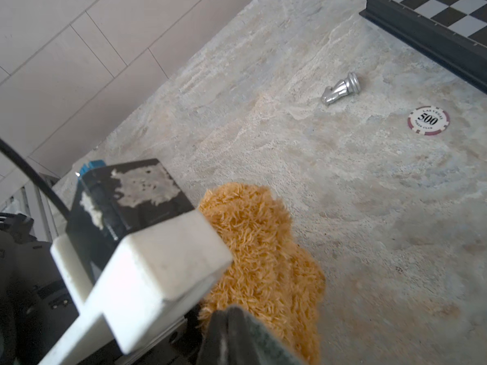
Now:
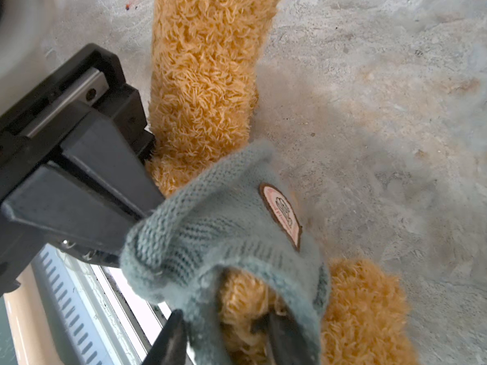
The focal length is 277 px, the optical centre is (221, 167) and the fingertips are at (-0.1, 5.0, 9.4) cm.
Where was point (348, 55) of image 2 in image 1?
[337, 261]
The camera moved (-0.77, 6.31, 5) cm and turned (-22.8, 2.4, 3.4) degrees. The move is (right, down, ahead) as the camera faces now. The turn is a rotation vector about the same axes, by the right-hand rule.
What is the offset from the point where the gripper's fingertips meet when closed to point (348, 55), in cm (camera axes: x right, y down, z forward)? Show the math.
Same point in image 1: (337, 261)
Lens distortion: small, but non-square pixels can throw off triangulation
Depth by eye ≈ 26.2 cm
Right of the camera ≈ 12.1 cm
Down from the camera ≈ -9.9 cm
From the fingertips = (right, down, depth) − fingertips = (12.1, -9.9, 26.2) − (-0.1, 5.0, 9.4) = (12.2, -14.9, 16.8) cm
Between the fingers? no
